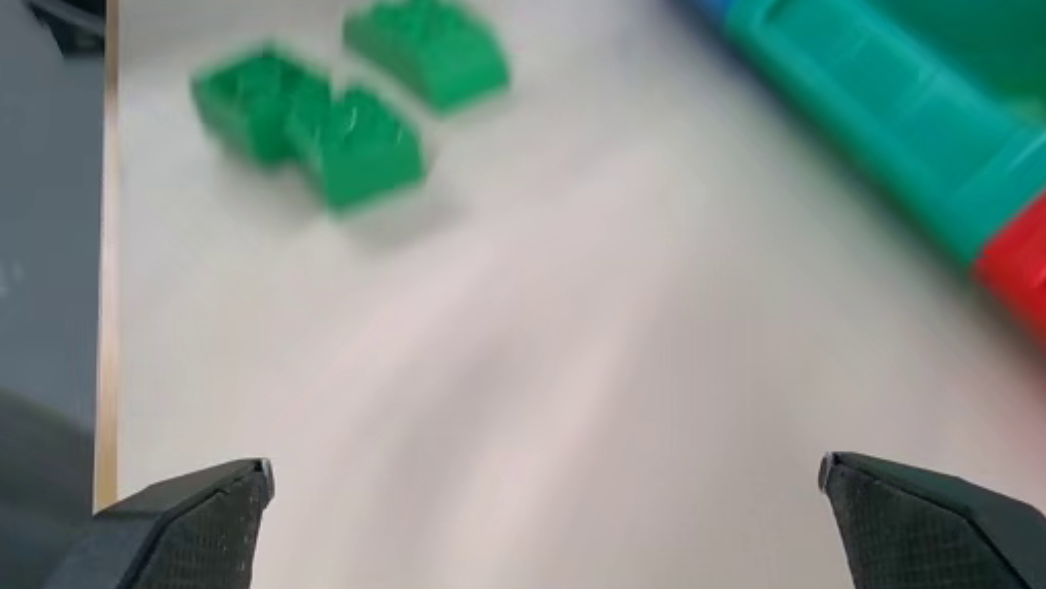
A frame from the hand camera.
From the image, estimate how long the loose blocks really is.
A) 2.0 centimetres
B) 3.2 centimetres
C) 8.5 centimetres
D) 5.2 centimetres
Answer: D
